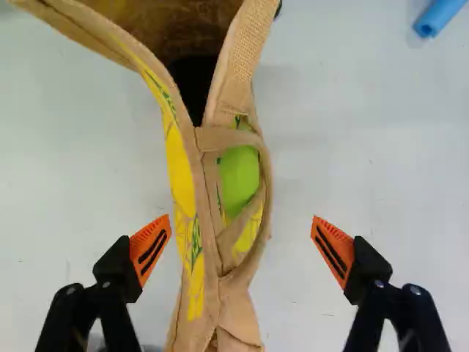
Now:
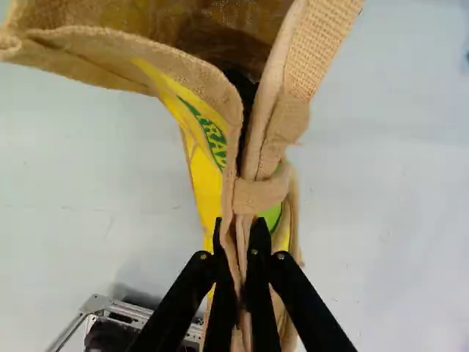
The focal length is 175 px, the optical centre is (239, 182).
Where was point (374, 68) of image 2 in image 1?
[312, 60]
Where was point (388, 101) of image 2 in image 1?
[335, 91]
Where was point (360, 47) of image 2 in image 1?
[292, 41]
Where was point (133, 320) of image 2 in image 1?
out of view
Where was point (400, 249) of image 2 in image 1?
[390, 247]
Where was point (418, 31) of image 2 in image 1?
[352, 11]
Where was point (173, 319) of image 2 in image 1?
on the gripper
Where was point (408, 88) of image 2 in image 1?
[355, 73]
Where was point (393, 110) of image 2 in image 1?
[344, 99]
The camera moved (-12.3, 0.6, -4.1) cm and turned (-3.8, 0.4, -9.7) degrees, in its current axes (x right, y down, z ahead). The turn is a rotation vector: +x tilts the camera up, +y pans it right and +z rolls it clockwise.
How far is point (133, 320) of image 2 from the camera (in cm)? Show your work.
Same point in image 1: out of view, so can't triangulate
Estimated depth ≈ 48.6 cm
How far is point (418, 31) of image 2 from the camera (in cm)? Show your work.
Same point in image 1: (352, 11)
Lens distortion: too large to triangulate
Estimated depth ≈ 41.0 cm
